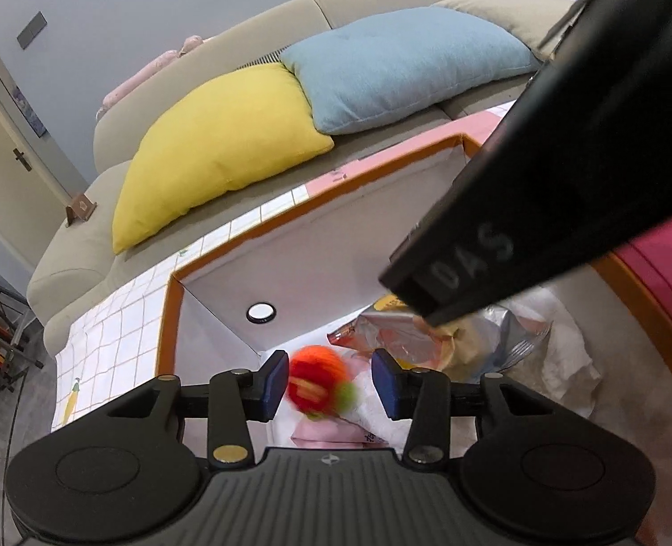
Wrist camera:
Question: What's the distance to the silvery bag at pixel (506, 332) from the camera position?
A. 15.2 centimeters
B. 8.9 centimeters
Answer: A

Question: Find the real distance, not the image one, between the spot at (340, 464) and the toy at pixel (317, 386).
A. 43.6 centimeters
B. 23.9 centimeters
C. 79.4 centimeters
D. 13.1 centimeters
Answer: D

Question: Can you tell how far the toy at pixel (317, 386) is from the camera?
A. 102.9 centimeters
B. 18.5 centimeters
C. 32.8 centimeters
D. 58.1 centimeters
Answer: B

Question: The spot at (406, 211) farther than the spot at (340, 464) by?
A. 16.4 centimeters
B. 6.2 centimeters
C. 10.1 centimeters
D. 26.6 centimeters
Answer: A

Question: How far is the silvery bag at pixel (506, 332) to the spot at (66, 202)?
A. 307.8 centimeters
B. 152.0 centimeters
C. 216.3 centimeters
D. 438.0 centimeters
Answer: A

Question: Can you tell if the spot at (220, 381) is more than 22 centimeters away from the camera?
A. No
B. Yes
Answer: A

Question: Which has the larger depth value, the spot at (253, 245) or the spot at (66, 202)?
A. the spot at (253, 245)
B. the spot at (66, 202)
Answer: B

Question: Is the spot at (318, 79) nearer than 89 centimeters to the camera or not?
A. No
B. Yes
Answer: B

